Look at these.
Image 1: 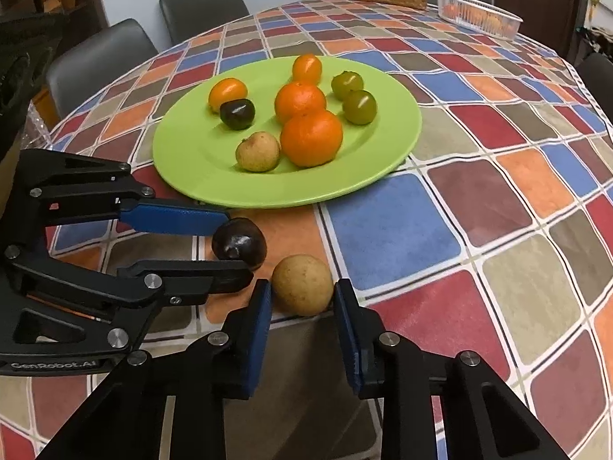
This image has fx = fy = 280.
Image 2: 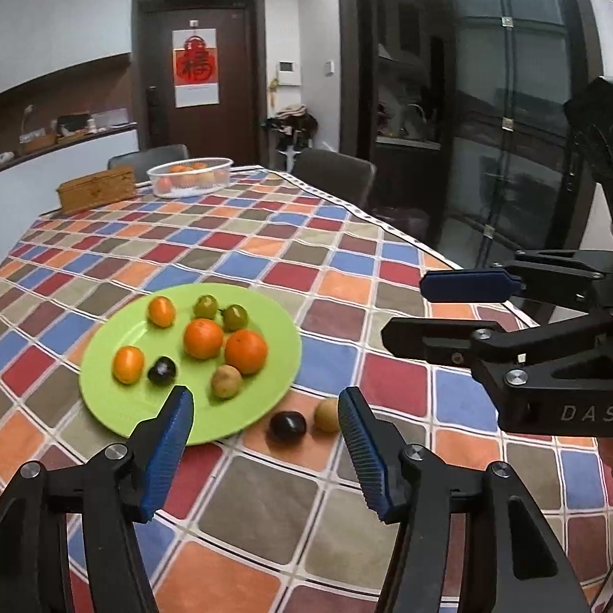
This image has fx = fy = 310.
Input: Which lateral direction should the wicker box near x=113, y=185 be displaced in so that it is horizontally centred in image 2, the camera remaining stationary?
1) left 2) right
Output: 2) right
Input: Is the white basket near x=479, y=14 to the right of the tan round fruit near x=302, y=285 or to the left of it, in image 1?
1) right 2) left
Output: 1) right
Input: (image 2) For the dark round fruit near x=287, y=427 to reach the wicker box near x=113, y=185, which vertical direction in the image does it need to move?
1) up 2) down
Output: 1) up
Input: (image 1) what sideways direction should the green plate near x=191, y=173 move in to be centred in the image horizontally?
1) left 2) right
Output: 2) right
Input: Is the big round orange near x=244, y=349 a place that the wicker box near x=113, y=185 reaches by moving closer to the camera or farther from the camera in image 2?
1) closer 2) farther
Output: 1) closer
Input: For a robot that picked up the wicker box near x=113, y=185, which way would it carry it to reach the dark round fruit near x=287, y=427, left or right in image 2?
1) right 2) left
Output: 1) right
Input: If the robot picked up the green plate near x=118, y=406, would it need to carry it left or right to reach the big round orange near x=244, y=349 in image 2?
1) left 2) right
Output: 2) right
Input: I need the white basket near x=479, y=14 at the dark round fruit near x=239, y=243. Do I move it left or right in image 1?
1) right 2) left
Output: 2) left
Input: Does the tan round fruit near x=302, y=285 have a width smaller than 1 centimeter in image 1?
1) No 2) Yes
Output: 1) No
